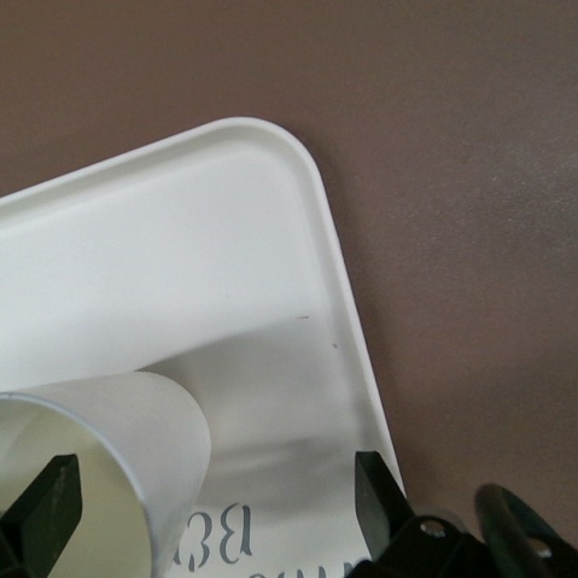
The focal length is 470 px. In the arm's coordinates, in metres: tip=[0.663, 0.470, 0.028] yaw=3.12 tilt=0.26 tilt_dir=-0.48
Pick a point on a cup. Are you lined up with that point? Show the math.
Cup: at (118, 439)
Where the gripper would land: (217, 460)
Offset right in the image ≈ -0.012 m
Offset up in the image ≈ 0.021 m
Image right, in the arm's axes = (cos(yaw), sin(yaw)) = (cos(3.12), sin(3.12)) = (-1.000, 0.022)
Image up, in the arm's axes = (-sin(yaw), cos(yaw)) = (-0.022, -1.000)
Move = offset right × image right + offset up × image up = -0.012 × (-1.000, 0.022) + 0.021 × (-0.022, -1.000) = (0.012, -0.021) m
New position = tip + move = (0.663, 0.470) + (0.012, -0.021) = (0.675, 0.449) m
Distance to move = √(0.012² + (-0.021)²) = 0.024 m
Lined up (within 0.02 m)? 0.024 ≥ 0.02, so no
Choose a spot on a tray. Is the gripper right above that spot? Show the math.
Tray: at (162, 252)
Where the gripper would land: (217, 460)
Offset right in the image ≈ -0.031 m
Offset up in the image ≈ 0.075 m
Image right, in the arm's axes = (cos(yaw), sin(yaw)) = (cos(3.12), sin(3.12)) = (-1.000, 0.022)
Image up, in the arm's axes = (-sin(yaw), cos(yaw)) = (-0.022, -1.000)
Move = offset right × image right + offset up × image up = -0.031 × (-1.000, 0.022) + 0.075 × (-0.022, -1.000) = (0.029, -0.076) m
New position = tip + move = (0.663, 0.470) + (0.029, -0.076) = (0.692, 0.394) m
Distance to move = √(0.029² + (-0.076)²) = 0.081 m
Lined up (within 0.02 m)? 0.081 ≥ 0.02, so no
